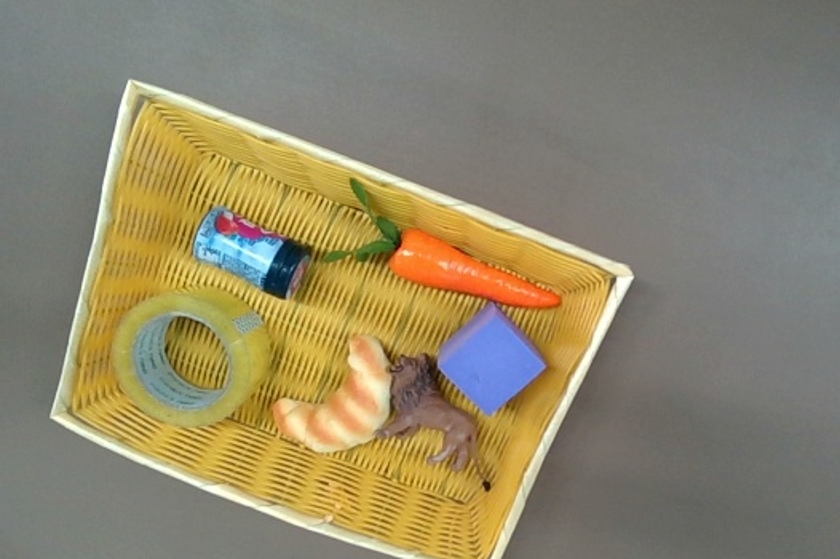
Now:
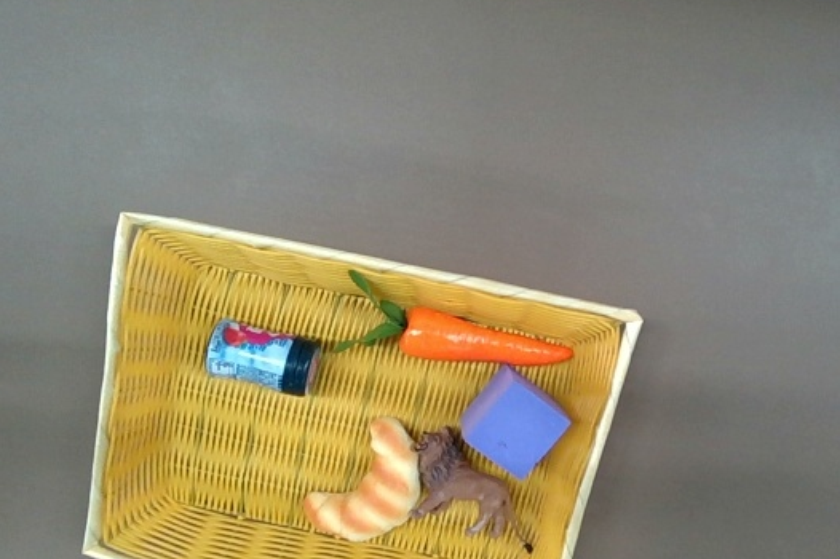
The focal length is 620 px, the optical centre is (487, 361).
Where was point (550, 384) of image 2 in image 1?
[533, 328]
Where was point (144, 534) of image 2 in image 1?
[113, 410]
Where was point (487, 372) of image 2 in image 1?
[473, 307]
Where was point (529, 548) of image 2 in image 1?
[487, 486]
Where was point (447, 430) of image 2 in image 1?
[425, 357]
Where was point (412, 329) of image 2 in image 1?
[405, 249]
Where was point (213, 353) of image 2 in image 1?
[201, 238]
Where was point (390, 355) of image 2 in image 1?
[380, 274]
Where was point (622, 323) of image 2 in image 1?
[612, 276]
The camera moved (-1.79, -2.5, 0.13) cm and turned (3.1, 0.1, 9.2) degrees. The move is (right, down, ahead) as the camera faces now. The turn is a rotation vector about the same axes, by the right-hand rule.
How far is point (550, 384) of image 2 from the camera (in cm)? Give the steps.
Same point in image 1: (533, 328)
Lens distortion: small
Without the rotation = (533, 328) rotated by (-3.1, -0.1, -9.2) degrees = (529, 355)
Shift in y = 355 - 384 = -29 px
Pixels from centre = 355 - 361 = -6 px
Depth = (focal length * move down - pixels from centre * move ahead) / shift = (620 * (-2.5) - (-6) * 0.13) / (-29) = (-1550 - (-0.78)) / (-29) = -1549.22 / (-29) = 53.4 cm
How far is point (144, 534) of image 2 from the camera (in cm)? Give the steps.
Same point in image 1: (113, 410)
Lens distortion: small
Without the rotation = (113, 410) rotated by (-3.1, -0.1, -9.2) degrees = (124, 504)
Shift in y = 504 - 534 = -30 px
Pixels from centre = 504 - 361 = 143 px
Depth = (focal length * move down - pixels from centre * move ahead) / shift = (620 * (-2.5) - 143 * 0.13) / (-30) = (-1550 - 18.59) / (-30) = -1568.59 / (-30) = 52.3 cm
